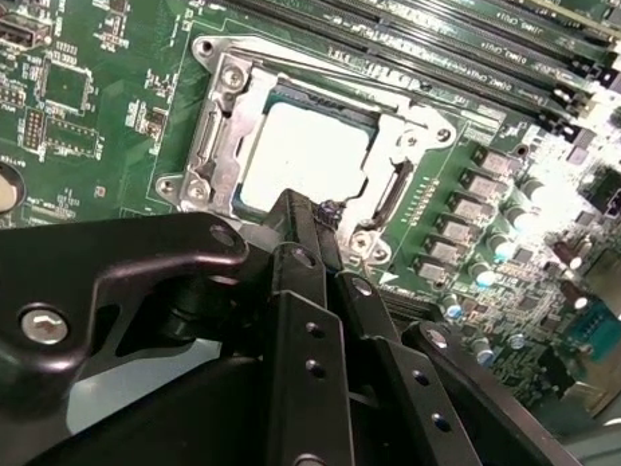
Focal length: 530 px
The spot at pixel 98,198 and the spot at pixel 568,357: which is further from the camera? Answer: The spot at pixel 568,357
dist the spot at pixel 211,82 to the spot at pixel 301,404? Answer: About 14.3 cm
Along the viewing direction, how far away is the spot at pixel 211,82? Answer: About 18.8 cm
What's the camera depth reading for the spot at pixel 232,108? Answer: About 19.3 cm
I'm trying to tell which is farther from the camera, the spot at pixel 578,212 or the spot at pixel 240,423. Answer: The spot at pixel 578,212
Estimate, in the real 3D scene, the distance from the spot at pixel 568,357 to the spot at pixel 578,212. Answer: About 7.3 cm
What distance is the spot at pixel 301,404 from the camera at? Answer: About 7.2 cm
